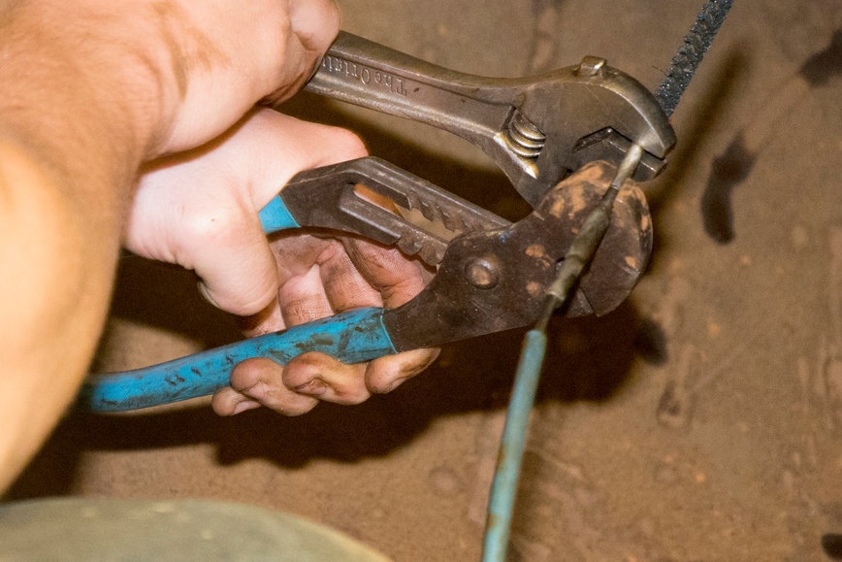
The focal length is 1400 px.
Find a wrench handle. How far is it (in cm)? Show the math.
Location: (408, 87)
Endpoints: (321, 62), (505, 118)
Span in pixels = sqrt((505 - 321)**2 + (118 - 62)**2) = 192 px
Actual span ~ 7.9 cm
Depth = focal length * actual span / span in pixels = 1400 * 7.9 / 192 = 57.6 cm
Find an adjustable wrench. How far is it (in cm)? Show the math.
Location: (509, 111)
Endpoints: (317, 73), (672, 143)
Span in pixels = sqrt((672 - 317)**2 + (143 - 73)**2) = 362 px
Actual span ~ 14.4 cm
Depth = focal length * actual span / span in pixels = 1400 * 14.4 / 362 = 55.7 cm
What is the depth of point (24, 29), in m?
0.469
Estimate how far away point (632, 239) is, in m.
0.504
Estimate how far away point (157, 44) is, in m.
0.482
